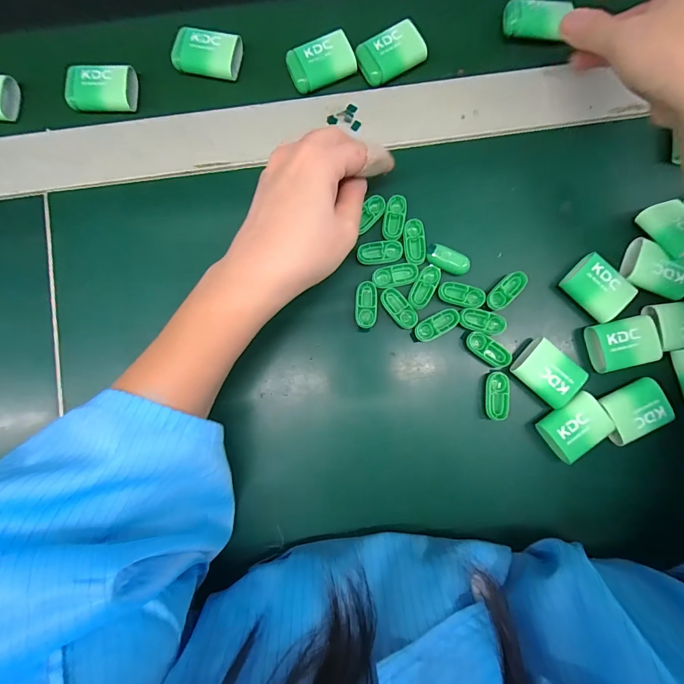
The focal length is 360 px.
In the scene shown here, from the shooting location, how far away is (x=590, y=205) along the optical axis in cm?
27.7

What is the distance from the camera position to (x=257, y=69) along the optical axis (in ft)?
1.114

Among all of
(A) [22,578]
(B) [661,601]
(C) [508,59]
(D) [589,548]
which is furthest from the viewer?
(C) [508,59]

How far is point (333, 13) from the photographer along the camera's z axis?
34.8 centimetres

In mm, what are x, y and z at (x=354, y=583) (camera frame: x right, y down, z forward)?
(7, 141, 208)

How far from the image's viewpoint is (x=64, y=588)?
15.2 cm

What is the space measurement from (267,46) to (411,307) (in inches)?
11.53

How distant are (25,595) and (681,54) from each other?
0.420 m

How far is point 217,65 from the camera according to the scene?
0.283 metres

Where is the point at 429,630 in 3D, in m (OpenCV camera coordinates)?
(0.045, 0.147, 0.181)

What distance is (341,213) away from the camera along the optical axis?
0.209 m

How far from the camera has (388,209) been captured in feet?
0.887

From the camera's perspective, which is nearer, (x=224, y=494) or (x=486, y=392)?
(x=224, y=494)

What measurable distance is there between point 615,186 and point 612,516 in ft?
0.813

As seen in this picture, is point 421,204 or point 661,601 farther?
point 421,204

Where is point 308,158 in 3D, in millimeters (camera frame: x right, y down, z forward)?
(-18, -99, 192)

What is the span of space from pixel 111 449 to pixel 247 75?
1.134 ft

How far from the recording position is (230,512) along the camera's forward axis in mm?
248

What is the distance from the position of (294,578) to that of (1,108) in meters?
0.408

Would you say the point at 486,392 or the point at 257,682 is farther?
the point at 486,392

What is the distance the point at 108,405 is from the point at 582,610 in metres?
0.267

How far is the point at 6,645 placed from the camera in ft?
0.458

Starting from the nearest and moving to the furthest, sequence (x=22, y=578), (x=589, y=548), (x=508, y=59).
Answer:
(x=22, y=578) → (x=589, y=548) → (x=508, y=59)
